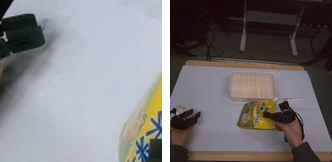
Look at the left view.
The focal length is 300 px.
The depth at the surface at (133,32) is 30 centimeters.
For the surface at (55,18) versus the surface at (85,102), the deeper object is the surface at (55,18).
The surface at (102,105) and the surface at (37,26) differ in depth, and the closer of them is the surface at (102,105).
